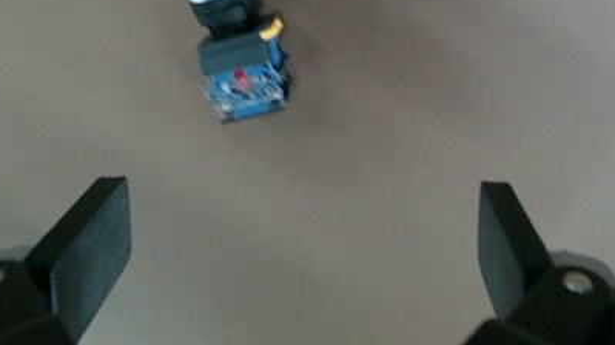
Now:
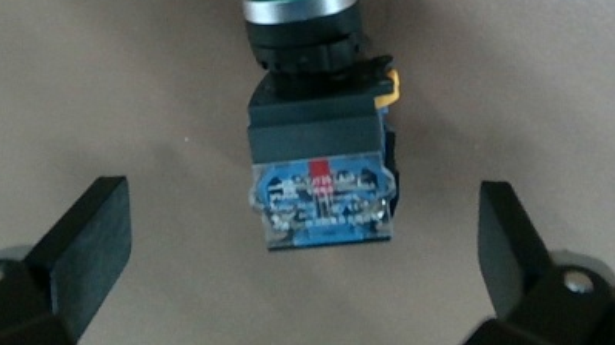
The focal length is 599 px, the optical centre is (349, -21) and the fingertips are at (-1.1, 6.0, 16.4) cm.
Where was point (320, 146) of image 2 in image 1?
[238, 62]
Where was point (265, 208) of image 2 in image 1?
[215, 100]
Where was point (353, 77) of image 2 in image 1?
[251, 24]
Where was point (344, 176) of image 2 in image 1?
[253, 77]
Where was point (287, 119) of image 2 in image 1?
[219, 51]
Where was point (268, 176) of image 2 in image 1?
[213, 82]
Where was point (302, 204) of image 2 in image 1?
[234, 95]
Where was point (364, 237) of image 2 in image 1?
[270, 110]
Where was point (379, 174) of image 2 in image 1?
[271, 74]
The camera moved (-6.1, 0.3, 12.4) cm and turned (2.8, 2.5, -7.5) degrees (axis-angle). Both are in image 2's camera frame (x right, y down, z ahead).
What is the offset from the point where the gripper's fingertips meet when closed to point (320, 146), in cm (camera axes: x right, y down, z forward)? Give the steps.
In image 1: (238, 62)
Lens distortion: small
With the camera's turn undone = (238, 62) rotated by (-2.8, -2.5, 7.5) degrees = (198, 76)
Disparity in x = 198 - 320 = -122 px
Pixels from centre = 198 - 349 = -151 px
Depth = (focal length * move right - pixels from centre * move ahead) / disparity = (599 * (-6.1) - (-151) * 12.4) / (-122) = (-3653.9 - (-1872.4)) / (-122) = -1781.5 / (-122) = 14.6 cm
Right of the camera = (x - centre x) * depth / focal length = (320 - 349) * 14.6 / 599 = -0.7 cm
Down from the camera = (y - centre y) * depth / focal length = (146 - (-21)) * 14.6 / 599 = 4.1 cm
From the fingertips = (right, down, depth) - fingertips = (-0.7, 4.1, 14.6) - (-1.1, 6.0, 16.4) = (0.4, -1.9, -1.8) cm
If I closed now, would that point be between the fingertips? no
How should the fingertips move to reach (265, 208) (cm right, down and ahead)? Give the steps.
In image 1: (215, 100)
Lens distortion: small
With the camera's turn undone = (215, 100) rotated by (-2.8, -2.5, 7.5) degrees = (169, 112)
Disparity in x = 169 - 265 = -96 px
Pixels from centre = 169 - 349 = -180 px
Depth = (focal length * move right - pixels from centre * move ahead) / disparity = (599 * (-6.1) - (-180) * 12.4) / (-96) = (-3653.9 - (-2232)) / (-96) = -1421.9 / (-96) = 14.8 cm
Right of the camera = (x - centre x) * depth / focal length = (265 - 349) * 14.8 / 599 = -2.1 cm
Down from the camera = (y - centre y) * depth / focal length = (208 - (-21)) * 14.8 / 599 = 5.7 cm
From the fingertips = (right, down, depth) - fingertips = (-2.1, 5.7, 14.8) - (-1.1, 6.0, 16.4) = (-1.0, -0.3, -1.6) cm
If I closed now, would that point be between the fingertips? yes
